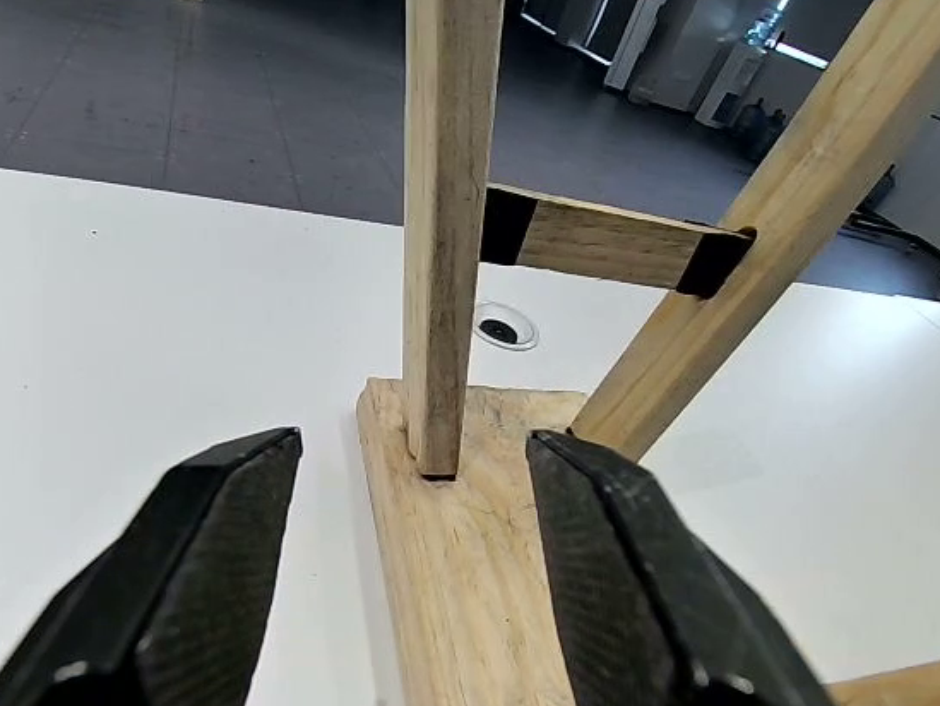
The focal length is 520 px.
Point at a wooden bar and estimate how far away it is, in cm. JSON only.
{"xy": [908, 50], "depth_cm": 13.5}
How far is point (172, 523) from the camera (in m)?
0.06
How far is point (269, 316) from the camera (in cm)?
31.2
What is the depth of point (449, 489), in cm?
21.9
